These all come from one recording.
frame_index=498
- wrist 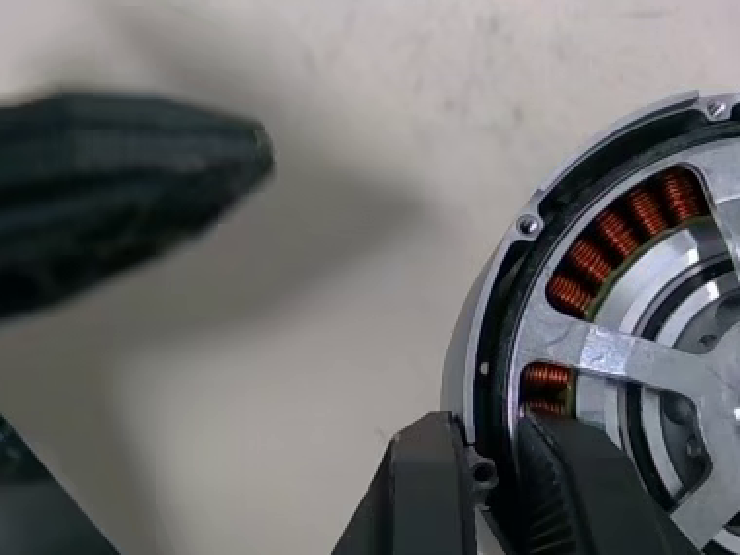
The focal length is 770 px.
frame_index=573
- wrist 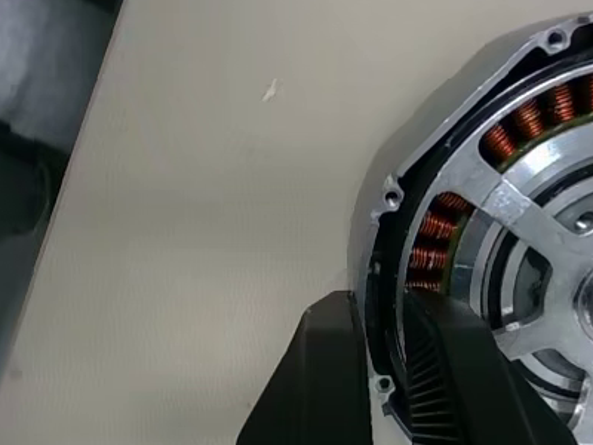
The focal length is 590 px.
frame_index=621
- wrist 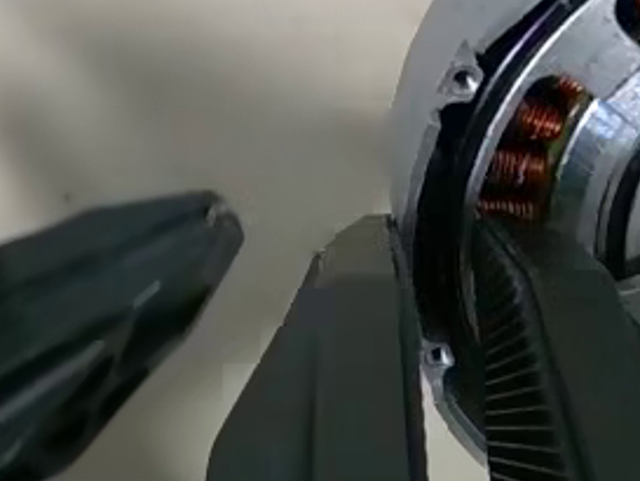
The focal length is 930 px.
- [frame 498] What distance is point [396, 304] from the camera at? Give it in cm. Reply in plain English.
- About 16.1 cm from the camera.
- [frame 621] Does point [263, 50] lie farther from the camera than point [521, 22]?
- yep
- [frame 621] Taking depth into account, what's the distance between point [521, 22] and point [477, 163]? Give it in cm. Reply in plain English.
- I get 1.4 cm.
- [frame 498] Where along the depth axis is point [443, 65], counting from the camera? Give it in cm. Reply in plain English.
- That's 18.2 cm.
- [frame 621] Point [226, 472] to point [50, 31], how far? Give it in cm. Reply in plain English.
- Roughly 14.5 cm in a straight line.
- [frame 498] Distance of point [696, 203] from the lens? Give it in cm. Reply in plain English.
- 10.4 cm or so.
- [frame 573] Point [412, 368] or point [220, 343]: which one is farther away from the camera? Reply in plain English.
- Point [220, 343] is more distant.
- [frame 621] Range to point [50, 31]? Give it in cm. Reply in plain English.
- Roughly 18.9 cm from the viewpoint.
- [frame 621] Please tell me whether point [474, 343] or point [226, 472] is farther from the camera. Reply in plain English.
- Farther: point [474, 343]
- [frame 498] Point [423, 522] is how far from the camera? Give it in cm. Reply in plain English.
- Roughly 6.9 cm from the viewpoint.
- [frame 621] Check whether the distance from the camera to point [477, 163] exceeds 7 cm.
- yep
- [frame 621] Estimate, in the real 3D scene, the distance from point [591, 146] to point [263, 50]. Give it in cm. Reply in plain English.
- The distance is about 9.3 cm.
